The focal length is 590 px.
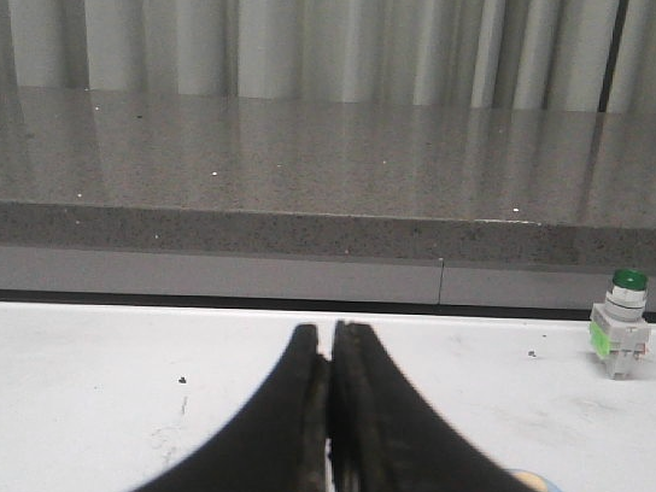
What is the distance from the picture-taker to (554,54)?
3.600 ft

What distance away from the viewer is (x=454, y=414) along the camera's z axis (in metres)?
0.417

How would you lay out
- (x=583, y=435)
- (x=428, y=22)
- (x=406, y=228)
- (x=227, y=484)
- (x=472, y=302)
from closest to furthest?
(x=227, y=484) → (x=583, y=435) → (x=406, y=228) → (x=472, y=302) → (x=428, y=22)

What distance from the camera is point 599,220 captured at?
0.523m

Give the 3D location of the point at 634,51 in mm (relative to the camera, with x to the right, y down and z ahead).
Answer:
(555, -352, 1062)

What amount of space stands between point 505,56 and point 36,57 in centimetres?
86.5

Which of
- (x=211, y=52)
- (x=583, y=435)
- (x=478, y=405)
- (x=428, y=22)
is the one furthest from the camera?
(x=211, y=52)

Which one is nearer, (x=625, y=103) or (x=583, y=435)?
(x=583, y=435)

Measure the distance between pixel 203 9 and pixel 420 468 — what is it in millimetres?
1126

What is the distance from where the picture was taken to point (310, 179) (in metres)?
0.613

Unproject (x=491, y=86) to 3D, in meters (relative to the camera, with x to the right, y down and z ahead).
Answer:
(0.305, -0.299, 1.098)

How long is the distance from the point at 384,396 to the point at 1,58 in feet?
4.139

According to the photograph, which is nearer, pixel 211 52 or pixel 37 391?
pixel 37 391

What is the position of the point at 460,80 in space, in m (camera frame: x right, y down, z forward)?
(0.250, -0.314, 1.112)

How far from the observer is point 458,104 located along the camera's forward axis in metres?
1.130

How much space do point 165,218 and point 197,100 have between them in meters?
0.600

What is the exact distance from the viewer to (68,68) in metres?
1.128

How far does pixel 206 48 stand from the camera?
1.101 metres

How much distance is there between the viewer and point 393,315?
547mm

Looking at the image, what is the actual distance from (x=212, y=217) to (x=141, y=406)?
0.559 feet

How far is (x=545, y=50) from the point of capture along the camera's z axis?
1.078 meters

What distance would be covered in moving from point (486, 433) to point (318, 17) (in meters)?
0.910

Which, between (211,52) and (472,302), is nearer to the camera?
(472,302)
